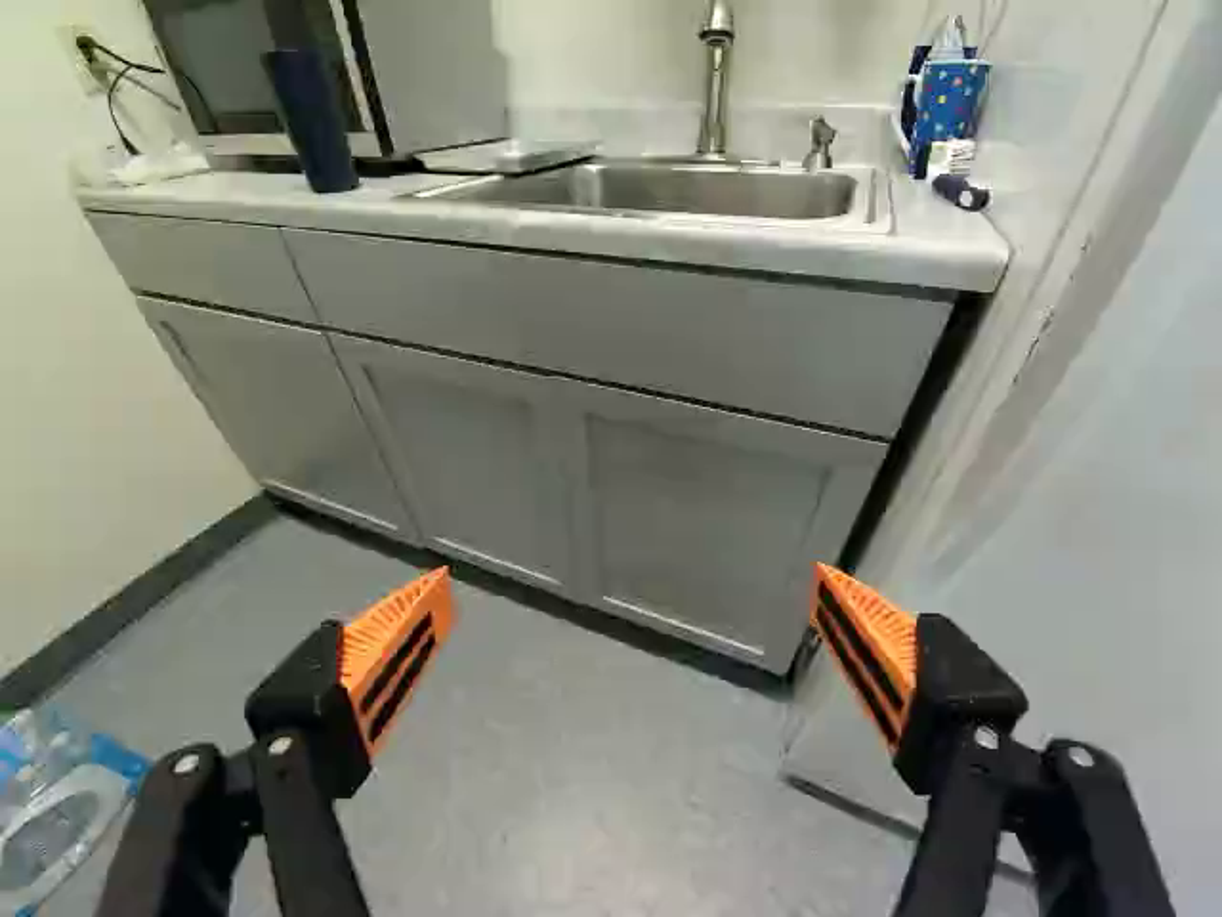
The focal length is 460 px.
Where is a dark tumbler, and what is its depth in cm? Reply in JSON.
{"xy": [298, 75], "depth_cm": 56.4}
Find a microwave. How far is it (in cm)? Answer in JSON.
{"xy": [417, 65], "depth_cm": 75.9}
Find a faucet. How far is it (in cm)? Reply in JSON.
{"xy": [718, 71], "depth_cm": 76.1}
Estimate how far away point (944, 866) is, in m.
0.081
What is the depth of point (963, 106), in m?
0.617
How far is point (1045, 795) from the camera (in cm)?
9.8
